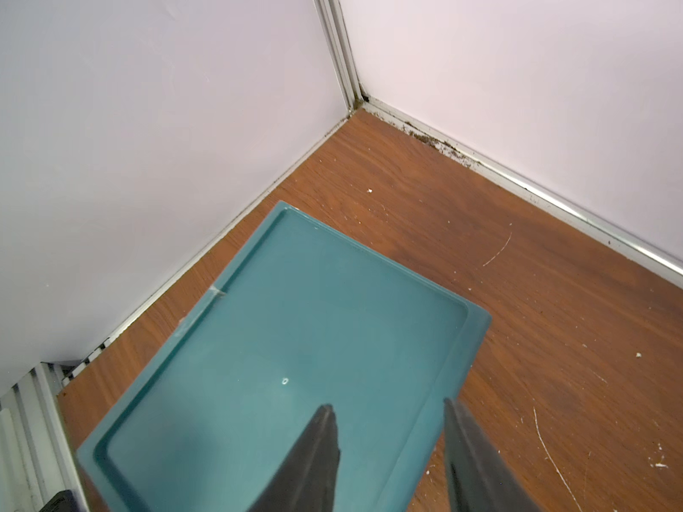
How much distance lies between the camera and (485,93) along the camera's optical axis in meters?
0.37

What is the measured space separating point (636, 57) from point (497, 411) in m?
0.36

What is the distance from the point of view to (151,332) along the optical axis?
51.1cm

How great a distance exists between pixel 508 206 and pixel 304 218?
1.223 feet

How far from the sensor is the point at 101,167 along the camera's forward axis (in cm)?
43.4

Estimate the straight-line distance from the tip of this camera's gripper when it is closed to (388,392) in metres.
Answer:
0.08

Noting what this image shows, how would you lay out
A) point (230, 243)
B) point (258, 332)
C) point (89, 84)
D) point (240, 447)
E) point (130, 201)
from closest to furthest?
point (240, 447), point (258, 332), point (89, 84), point (130, 201), point (230, 243)

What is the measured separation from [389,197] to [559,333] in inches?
12.86

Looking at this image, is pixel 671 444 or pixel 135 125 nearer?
pixel 671 444

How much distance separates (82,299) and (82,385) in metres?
0.12

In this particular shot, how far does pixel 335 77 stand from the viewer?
0.60 meters

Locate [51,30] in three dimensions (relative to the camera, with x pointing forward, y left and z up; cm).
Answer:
(34.2, 30.7, 22.5)

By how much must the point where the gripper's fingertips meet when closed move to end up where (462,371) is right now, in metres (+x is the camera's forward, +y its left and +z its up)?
(0.071, -0.062, -0.014)

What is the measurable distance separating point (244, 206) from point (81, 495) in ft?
1.51

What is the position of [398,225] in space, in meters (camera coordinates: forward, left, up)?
(0.489, -0.100, 0.048)

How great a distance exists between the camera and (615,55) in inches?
9.41

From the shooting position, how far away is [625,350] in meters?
0.32

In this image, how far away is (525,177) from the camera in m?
0.40

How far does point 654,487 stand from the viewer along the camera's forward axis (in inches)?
10.33

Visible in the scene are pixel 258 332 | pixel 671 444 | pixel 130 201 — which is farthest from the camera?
pixel 130 201

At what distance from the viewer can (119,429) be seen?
0.20m

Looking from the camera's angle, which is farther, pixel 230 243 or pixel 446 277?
pixel 230 243

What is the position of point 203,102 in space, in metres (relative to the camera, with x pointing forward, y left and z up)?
(0.472, 0.211, 0.224)

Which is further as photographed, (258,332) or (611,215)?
(611,215)

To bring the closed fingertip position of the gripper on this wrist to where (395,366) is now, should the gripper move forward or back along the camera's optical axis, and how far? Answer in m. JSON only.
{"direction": "forward", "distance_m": 0.081}

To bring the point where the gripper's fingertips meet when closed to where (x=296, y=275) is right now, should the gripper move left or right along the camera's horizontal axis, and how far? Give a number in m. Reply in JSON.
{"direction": "left", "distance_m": 0.043}

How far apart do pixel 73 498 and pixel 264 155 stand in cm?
54.9
